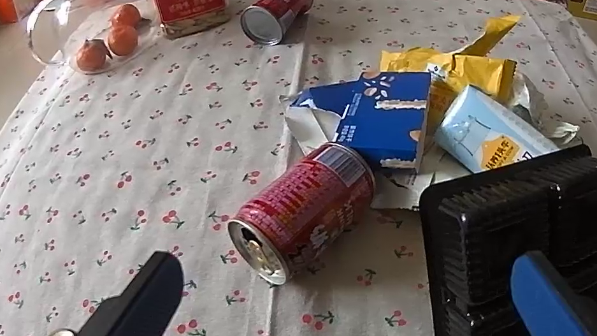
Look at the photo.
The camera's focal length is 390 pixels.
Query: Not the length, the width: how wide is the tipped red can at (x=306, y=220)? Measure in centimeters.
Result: My estimate is 4.9cm.
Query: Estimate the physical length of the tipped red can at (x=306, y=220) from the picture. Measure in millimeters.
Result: That's around 98mm.
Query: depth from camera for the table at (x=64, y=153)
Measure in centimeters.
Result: Looks like 30.8cm.
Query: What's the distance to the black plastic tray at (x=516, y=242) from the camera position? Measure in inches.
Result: Roughly 6.3in from the viewpoint.
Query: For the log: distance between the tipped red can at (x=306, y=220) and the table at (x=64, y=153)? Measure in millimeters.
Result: Approximately 269mm.
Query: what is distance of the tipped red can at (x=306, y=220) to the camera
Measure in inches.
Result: It's roughly 8.4in from the lens.
